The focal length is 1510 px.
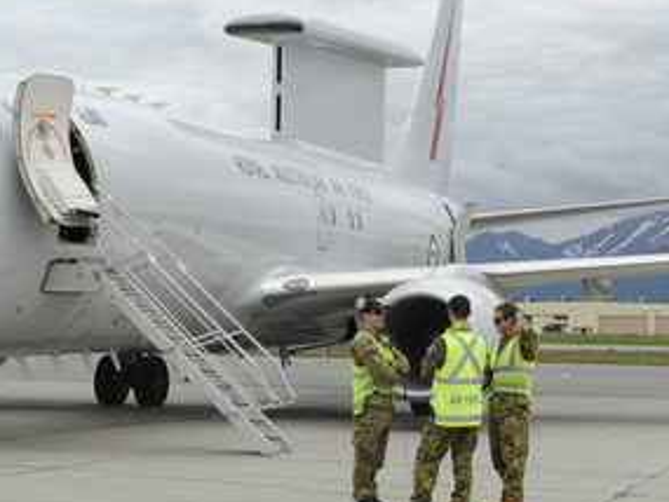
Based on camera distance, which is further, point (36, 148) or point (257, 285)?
point (257, 285)

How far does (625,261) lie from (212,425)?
6190 millimetres

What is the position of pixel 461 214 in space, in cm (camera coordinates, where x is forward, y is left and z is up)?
(3224, -269, 78)

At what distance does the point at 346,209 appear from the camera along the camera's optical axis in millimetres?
25931

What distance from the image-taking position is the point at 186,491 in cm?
1271

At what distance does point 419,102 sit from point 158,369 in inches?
462

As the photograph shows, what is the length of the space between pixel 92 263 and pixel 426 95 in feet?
56.4

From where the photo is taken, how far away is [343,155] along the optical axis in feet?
93.7

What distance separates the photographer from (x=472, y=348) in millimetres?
11183

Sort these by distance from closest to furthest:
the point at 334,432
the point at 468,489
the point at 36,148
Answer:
1. the point at 468,489
2. the point at 36,148
3. the point at 334,432

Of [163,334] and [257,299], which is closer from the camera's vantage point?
[163,334]

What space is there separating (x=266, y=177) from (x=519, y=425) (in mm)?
11659

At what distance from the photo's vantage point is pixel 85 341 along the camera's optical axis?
18.7m

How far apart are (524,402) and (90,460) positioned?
528 cm

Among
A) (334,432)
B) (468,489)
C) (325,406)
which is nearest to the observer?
(468,489)

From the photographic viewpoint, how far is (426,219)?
30500 millimetres

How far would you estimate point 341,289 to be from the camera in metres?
21.4

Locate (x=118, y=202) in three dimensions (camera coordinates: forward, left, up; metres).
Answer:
(18.08, 2.59, 0.58)

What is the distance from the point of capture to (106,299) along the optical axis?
59.1 ft

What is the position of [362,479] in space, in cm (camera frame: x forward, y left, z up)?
(1158, -21, -174)

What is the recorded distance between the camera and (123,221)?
18.2 metres

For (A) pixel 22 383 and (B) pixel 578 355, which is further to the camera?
(B) pixel 578 355

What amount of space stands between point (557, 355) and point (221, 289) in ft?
124
